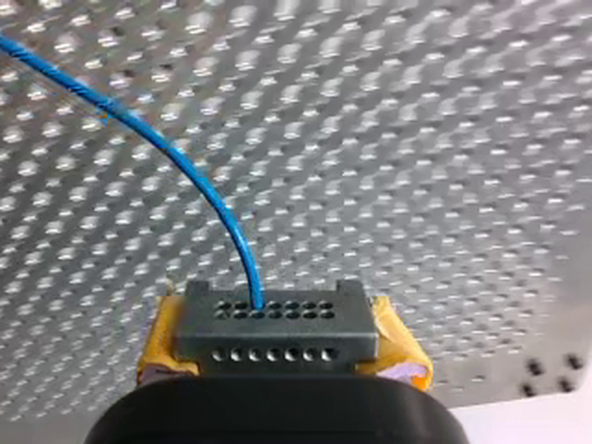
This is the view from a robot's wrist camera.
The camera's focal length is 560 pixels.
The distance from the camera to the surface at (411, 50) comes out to 27.3 centimetres.
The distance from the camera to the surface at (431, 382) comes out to 44.3 centimetres.
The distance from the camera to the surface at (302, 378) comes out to 8.6 centimetres.
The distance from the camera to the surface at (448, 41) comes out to 27.2 centimetres.
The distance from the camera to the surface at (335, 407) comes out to 8.1 centimetres.
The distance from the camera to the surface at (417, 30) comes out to 26.7 centimetres.
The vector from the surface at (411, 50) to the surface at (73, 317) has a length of 26.2 centimetres.
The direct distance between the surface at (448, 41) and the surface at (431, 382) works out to 27.4 centimetres.
